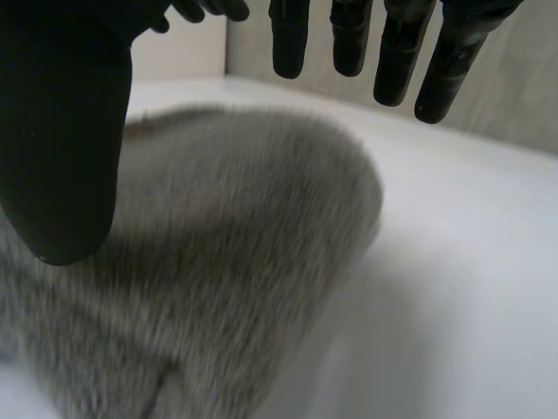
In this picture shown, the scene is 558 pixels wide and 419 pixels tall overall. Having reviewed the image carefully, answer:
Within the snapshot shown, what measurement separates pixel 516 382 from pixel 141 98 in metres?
0.581

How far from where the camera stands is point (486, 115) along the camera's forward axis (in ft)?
1.893

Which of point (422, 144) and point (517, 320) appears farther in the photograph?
point (422, 144)

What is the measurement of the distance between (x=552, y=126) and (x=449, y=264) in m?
0.396

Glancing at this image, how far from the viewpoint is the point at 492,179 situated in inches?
16.74

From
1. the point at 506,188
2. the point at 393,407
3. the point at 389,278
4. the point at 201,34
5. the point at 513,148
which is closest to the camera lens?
the point at 393,407

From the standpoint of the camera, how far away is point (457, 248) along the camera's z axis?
11.65 inches

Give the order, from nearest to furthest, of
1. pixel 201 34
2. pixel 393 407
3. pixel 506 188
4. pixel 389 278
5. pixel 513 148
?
pixel 393 407
pixel 389 278
pixel 506 188
pixel 513 148
pixel 201 34

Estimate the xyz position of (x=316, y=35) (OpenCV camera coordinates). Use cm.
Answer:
(7.4, -34.0, 72.5)

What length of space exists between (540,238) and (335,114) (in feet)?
1.231

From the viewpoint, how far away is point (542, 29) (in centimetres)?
50.3

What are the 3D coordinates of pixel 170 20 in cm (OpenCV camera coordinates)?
(-21.8, -37.9, 73.7)

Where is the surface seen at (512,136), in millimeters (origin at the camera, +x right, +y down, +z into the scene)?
(353, -111, 562)

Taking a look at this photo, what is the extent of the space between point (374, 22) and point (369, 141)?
28.6cm

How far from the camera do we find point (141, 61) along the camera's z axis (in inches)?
28.36

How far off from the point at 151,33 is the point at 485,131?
62.7 cm

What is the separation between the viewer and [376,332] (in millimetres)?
218

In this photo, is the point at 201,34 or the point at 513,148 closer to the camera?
the point at 513,148

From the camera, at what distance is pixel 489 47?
54.8 cm

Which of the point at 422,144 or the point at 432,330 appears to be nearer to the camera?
the point at 432,330

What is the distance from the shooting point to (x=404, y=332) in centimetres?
22.0

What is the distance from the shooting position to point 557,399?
188 mm

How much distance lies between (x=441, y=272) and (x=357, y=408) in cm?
12.9
